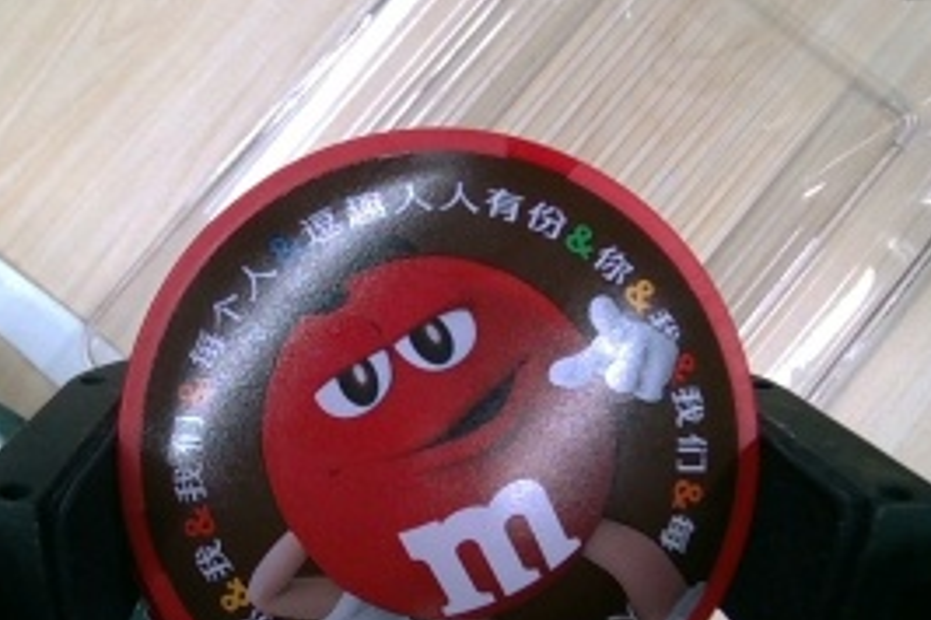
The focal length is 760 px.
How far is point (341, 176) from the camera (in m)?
0.077
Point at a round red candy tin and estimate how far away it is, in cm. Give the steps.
Position in the image: (442, 439)
Opposite edges: (124, 448), (754, 448)
Size in the image = 754 - 124 = 630 px
Actual size: about 6.7 cm
Depth = focal length * actual size / size in the image = 760 * 6.7 / 630 = 8.1 cm
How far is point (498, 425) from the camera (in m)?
0.077
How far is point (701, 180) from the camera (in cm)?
27.9
